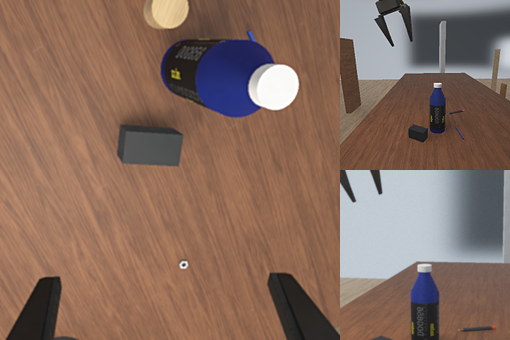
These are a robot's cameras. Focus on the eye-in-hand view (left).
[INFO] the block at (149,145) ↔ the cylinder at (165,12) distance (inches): 5
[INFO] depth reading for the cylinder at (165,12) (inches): 16
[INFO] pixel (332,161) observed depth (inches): 22
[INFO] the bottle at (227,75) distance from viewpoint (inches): 13
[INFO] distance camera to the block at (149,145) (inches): 18
